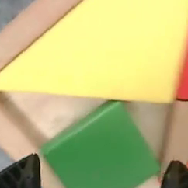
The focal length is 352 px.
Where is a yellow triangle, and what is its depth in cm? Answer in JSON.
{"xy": [124, 42], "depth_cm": 12.3}
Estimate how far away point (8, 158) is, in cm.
15.2
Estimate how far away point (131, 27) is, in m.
0.121
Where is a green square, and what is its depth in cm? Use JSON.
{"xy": [100, 154], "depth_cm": 13.8}
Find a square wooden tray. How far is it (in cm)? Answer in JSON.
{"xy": [39, 7], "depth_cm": 11.9}
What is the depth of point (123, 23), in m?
0.120
